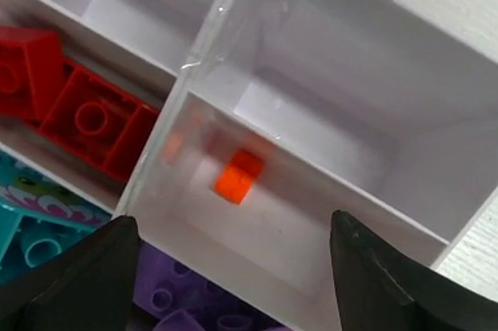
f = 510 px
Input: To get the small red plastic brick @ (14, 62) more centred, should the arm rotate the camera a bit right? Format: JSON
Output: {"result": "no"}
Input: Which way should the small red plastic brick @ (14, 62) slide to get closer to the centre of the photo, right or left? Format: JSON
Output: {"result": "right"}
